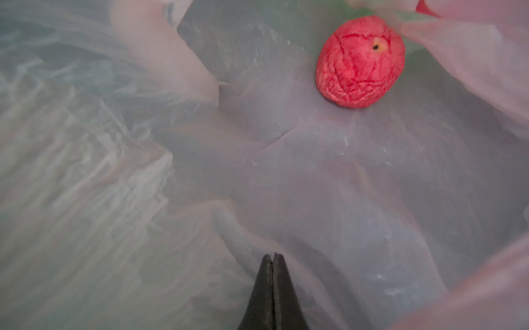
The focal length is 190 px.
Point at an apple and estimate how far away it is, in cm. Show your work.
Pixel: (360, 61)
Edges: (329, 37), (388, 90)
Span in the image = √((388 − 329)² + (90 − 37)²) = 79 px
Physical span ≈ 7.3 cm
Depth = focal length × physical span / span in the image = 190 × 7.3 / 79 = 17.6 cm
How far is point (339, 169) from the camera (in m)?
0.17
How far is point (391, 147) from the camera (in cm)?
18.0
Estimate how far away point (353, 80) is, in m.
0.17
